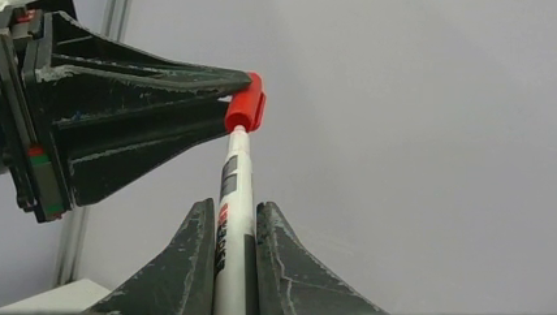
Ranking the spot at pixel column 426, row 212 and the spot at pixel column 120, row 50 by distance from the camera, which comes out farther?
Depth comparison of the spot at pixel column 426, row 212 and the spot at pixel column 120, row 50: the farther is the spot at pixel column 426, row 212.
What's the range from the camera to the spot at pixel column 385, row 5? Roughly is fine.
Relative to the camera, the spot at pixel column 385, row 5 sits at a depth of 81 cm.
distance from camera to the spot at pixel column 525, row 224? Roughly is fine.
Seen from the camera, the spot at pixel column 525, row 224 lies at a depth of 75 cm.
Give me the range from the camera to the spot at pixel column 516, row 194. Roughly is fine.
The picture puts the spot at pixel column 516, row 194 at a depth of 75 cm.
What's the distance from my viewpoint to the spot at pixel column 391, row 115? Roughly is fine.
Seen from the camera, the spot at pixel column 391, row 115 lies at a depth of 81 cm.
Is the spot at pixel column 197, row 132 nearer than 10 cm to the camera or not? Reply YES or NO.
NO
